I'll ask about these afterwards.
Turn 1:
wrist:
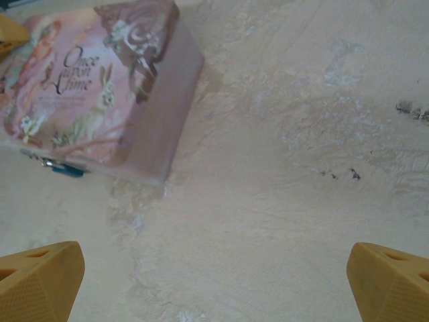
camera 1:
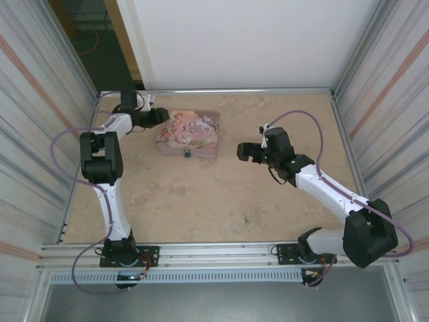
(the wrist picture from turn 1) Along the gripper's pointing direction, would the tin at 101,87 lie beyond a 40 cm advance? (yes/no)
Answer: no
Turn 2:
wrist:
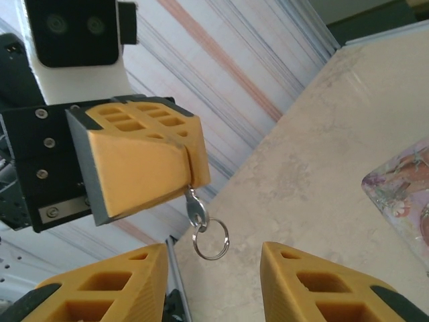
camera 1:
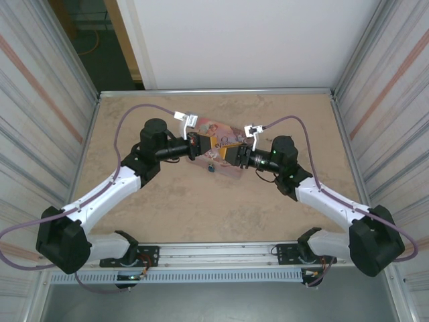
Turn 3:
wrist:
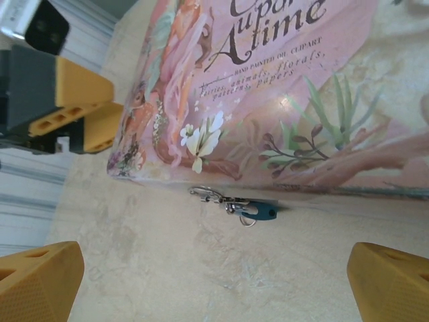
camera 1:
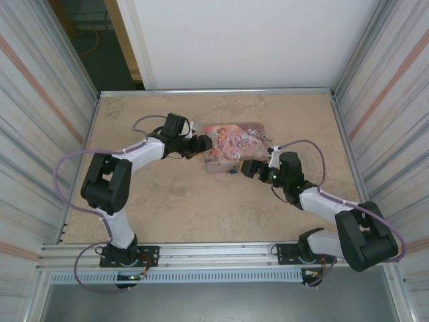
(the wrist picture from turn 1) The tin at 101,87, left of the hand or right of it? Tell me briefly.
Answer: Left, I think.
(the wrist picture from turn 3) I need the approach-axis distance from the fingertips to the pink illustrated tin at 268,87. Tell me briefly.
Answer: About 4.3 cm along the axis.
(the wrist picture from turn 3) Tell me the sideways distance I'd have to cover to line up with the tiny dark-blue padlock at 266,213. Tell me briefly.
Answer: 3.4 cm right to line up with the tiny dark-blue padlock at 266,213.
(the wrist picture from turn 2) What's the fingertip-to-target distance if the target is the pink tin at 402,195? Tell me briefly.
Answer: Approximately 23.4 cm.
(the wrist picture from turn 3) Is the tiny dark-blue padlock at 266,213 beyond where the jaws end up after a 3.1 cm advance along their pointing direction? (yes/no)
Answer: yes
